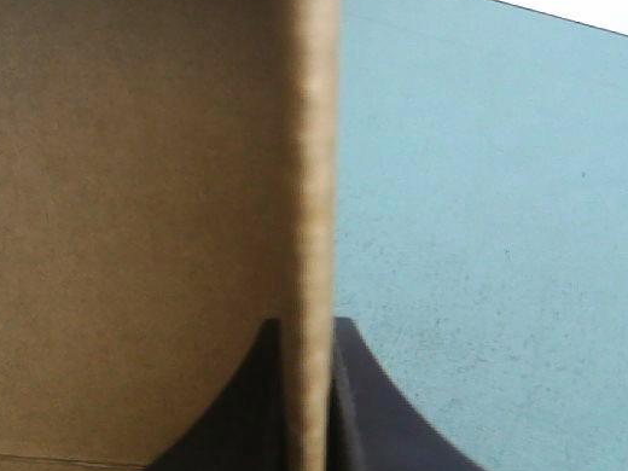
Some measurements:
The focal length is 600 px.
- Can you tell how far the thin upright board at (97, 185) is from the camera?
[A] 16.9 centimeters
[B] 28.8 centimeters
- A
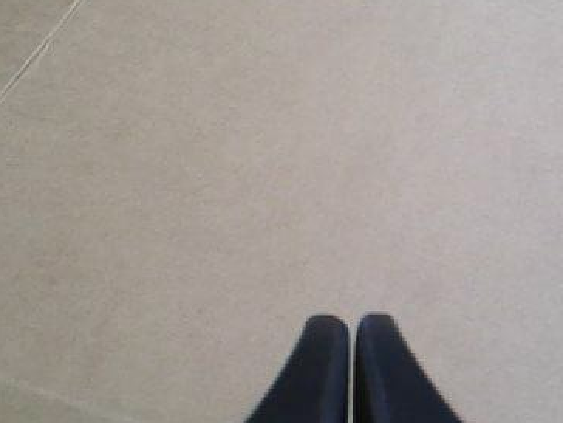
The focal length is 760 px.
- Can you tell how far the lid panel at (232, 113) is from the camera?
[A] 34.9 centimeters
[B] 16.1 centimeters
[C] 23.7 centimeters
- A
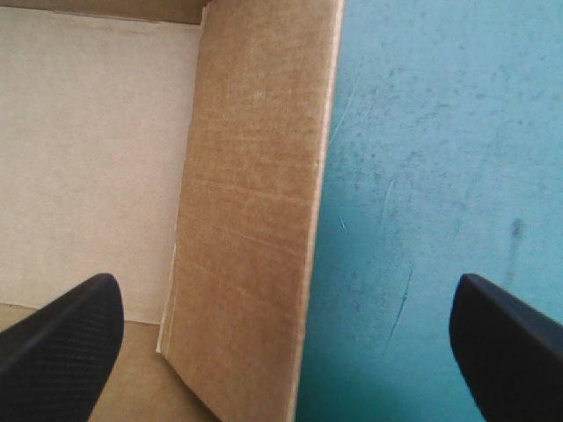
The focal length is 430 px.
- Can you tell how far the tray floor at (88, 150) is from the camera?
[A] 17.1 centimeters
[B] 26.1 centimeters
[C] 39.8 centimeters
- B
